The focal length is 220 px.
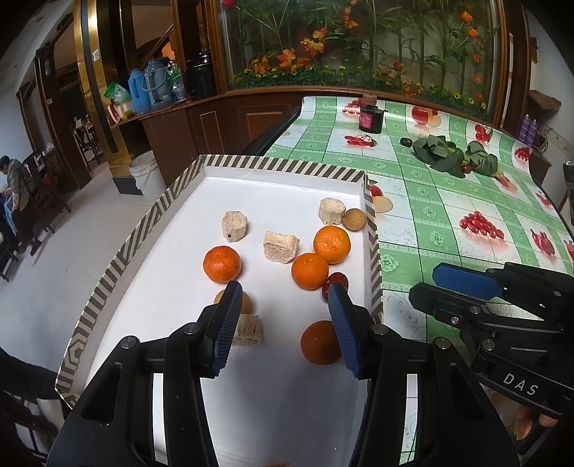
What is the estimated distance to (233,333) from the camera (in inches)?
3.76

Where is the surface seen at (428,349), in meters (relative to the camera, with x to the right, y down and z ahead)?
(0.056, 0.045, 0.064)

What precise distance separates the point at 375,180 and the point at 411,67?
1214 mm

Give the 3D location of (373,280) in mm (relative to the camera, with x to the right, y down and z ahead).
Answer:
(70, 36, 163)

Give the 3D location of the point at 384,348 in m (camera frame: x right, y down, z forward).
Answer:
(0.035, 0.040, 0.065)

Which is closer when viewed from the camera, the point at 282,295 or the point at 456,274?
the point at 456,274

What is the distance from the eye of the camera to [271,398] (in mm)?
122

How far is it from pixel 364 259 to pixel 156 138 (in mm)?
1581

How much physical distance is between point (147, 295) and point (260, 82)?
133.1cm

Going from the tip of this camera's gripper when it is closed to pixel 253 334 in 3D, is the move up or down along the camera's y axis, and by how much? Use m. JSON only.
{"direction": "down", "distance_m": 0.036}

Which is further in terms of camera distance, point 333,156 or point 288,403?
point 333,156

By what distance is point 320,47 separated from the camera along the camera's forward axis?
86.9 centimetres

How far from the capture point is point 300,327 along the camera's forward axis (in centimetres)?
16.0

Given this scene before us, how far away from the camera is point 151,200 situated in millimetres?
1622

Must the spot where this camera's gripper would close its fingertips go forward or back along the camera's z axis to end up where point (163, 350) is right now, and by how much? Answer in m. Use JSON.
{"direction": "back", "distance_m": 0.064}

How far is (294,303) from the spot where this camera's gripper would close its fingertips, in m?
0.050

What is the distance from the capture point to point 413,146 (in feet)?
1.186

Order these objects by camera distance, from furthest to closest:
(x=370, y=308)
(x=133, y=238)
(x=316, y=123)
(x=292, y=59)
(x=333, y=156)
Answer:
(x=292, y=59), (x=316, y=123), (x=333, y=156), (x=133, y=238), (x=370, y=308)

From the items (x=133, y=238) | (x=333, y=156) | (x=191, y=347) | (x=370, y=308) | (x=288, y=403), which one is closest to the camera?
(x=191, y=347)

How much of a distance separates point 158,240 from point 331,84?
1.252 metres

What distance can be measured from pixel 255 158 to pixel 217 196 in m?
0.069

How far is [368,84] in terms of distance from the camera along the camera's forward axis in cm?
98.9

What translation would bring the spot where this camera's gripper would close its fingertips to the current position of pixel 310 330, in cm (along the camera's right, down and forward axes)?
(1.7, 2.9, 0.7)

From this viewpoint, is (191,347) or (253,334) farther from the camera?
(253,334)

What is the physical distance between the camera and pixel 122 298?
0.541 ft

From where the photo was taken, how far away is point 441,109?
2.880 ft

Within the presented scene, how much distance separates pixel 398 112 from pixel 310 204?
45.9 cm
